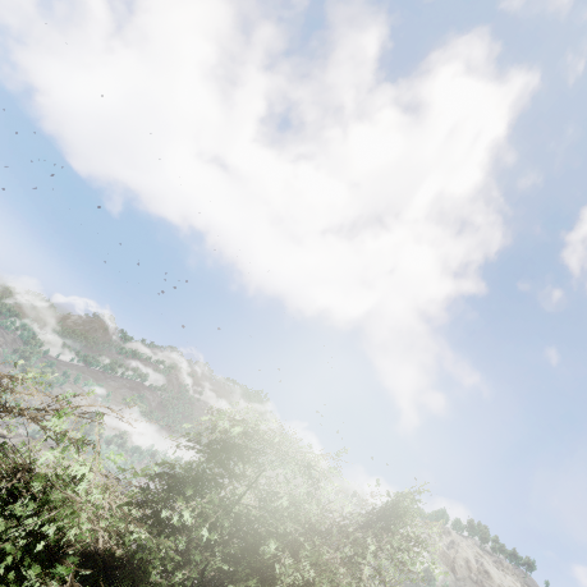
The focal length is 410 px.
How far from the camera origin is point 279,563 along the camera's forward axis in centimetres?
387

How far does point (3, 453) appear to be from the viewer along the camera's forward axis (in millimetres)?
4425

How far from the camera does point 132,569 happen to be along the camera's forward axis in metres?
4.64

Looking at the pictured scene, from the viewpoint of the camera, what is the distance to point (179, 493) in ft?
13.3

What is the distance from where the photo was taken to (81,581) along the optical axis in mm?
5213

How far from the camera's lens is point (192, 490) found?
4.00 metres
